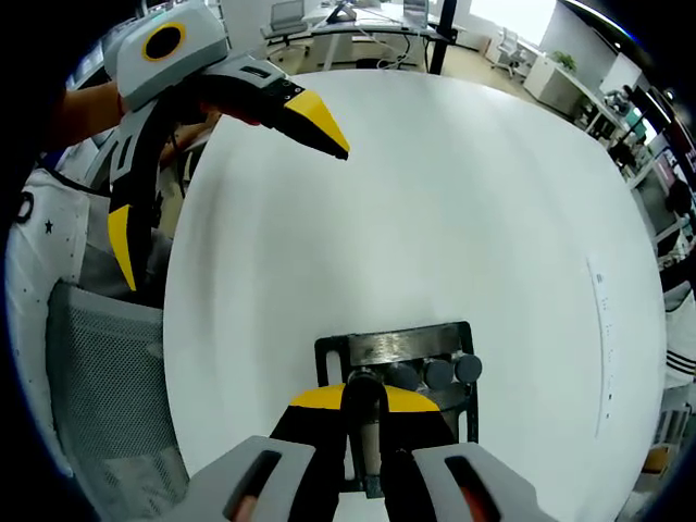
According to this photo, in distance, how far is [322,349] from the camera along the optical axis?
0.186 m

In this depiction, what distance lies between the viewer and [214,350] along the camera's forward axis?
0.187 m

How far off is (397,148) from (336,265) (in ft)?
0.573

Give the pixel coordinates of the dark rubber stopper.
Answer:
[363, 386]

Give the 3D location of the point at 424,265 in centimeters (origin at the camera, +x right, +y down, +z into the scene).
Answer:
(6.4, -0.9, 21.3)

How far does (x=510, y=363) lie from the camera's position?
0.185 m

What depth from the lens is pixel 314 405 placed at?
0.267ft

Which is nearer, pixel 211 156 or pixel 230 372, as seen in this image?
pixel 230 372

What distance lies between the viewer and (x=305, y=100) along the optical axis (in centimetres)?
10.0

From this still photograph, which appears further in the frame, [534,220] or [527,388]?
[534,220]

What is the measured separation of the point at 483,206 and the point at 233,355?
1.028 ft

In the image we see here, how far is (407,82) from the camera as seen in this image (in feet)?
1.067

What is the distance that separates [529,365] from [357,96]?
0.453 meters

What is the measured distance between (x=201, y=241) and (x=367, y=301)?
0.649 feet

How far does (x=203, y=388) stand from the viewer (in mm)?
175

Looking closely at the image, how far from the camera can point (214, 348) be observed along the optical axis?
187 millimetres

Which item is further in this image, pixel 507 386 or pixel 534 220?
pixel 534 220

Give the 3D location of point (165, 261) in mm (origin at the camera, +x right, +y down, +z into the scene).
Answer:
(-302, -22, 271)
